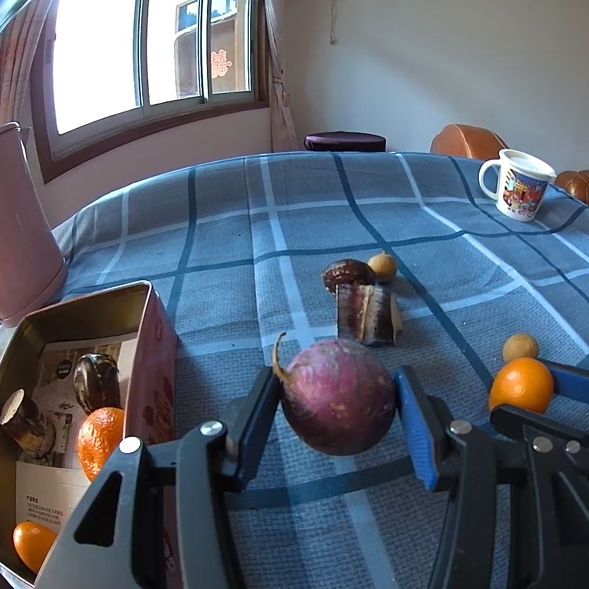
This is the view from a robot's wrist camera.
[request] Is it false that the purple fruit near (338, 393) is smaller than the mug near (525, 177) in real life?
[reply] no
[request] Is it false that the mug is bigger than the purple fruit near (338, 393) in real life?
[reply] no
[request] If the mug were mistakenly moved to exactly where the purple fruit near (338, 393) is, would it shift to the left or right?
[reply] left
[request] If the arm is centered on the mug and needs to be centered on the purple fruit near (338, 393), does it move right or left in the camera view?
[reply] left
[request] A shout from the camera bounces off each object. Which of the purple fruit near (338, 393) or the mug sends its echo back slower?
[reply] the mug
